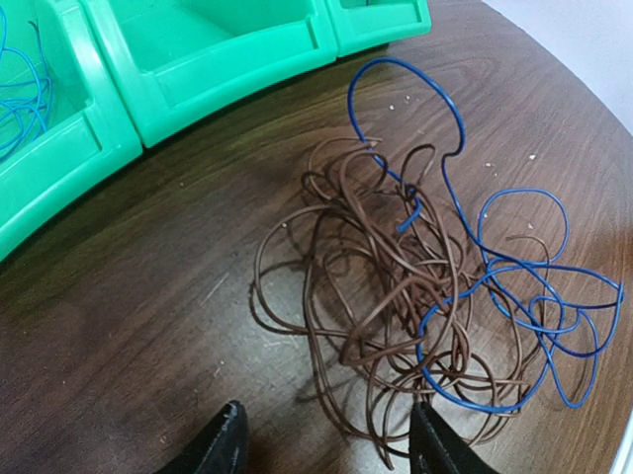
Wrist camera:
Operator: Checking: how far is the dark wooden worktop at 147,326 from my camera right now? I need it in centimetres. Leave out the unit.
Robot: 11.4
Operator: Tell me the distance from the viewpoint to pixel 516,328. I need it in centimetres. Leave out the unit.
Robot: 14.6
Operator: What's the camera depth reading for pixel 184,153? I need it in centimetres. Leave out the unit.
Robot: 15.2
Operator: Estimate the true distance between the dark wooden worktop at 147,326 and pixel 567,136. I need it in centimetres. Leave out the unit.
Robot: 37.6
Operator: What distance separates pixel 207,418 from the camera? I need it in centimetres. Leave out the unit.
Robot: 10.5
